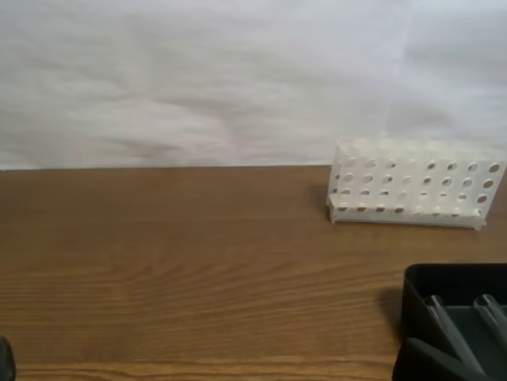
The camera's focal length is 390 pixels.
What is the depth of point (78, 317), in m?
0.346
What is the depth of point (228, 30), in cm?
53.7
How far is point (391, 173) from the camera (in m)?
0.447
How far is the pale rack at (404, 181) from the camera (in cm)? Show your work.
Actual size ≈ 19.0 cm
Edge pixels: (330, 178), (497, 187)
Size in pixels = √((497 - 330)² + (187 - 178)²) = 167 px
Distance from the camera = focal length · actual size / size in pixels = 390 · 19.0 / 167 = 44.4 cm
